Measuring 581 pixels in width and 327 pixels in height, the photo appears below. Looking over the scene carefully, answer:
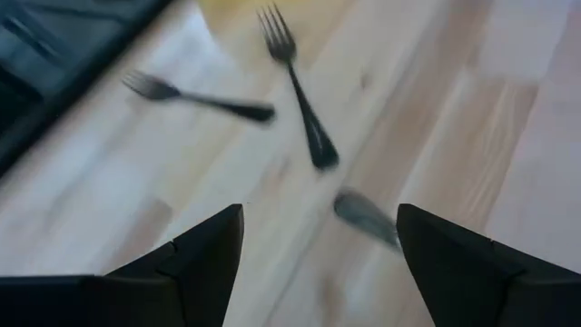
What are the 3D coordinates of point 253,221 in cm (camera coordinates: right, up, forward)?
(-2.6, -3.5, 19.0)

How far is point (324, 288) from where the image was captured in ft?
0.513

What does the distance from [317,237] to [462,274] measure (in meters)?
0.105

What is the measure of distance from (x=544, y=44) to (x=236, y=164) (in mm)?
217

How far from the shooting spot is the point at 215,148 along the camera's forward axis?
9.14 inches

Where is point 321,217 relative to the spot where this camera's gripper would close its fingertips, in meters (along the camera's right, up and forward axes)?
(0.007, -0.012, 0.067)

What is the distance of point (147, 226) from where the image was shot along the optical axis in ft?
0.709

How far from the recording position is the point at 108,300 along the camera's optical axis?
0.040 m

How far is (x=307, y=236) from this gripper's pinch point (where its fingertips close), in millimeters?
68

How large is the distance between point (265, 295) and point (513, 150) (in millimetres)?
159

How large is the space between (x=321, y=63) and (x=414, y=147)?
0.109 meters

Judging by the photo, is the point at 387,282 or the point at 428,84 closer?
the point at 387,282

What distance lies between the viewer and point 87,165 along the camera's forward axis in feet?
0.903

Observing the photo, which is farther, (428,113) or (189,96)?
(189,96)

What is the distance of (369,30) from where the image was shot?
24.2 centimetres

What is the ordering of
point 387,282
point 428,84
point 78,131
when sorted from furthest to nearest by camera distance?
point 78,131 > point 428,84 > point 387,282

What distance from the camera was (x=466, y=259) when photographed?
0.070 m

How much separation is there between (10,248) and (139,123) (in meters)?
0.151

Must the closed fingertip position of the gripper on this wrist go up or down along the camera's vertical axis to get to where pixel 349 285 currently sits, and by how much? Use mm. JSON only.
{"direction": "down", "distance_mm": 43}

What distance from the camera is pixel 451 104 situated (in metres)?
0.185

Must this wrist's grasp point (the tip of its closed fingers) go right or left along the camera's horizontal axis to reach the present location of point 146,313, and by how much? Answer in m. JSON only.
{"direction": "left", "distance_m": 0.035}

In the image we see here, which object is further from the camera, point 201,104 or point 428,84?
point 201,104

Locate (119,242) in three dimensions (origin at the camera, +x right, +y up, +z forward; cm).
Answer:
(-13.0, -5.6, 21.8)

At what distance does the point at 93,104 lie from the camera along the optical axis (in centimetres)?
32.7

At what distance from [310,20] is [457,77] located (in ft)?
0.481

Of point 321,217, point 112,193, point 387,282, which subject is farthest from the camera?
point 112,193

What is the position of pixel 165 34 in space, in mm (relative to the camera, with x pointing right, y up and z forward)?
(-154, 158, 352)
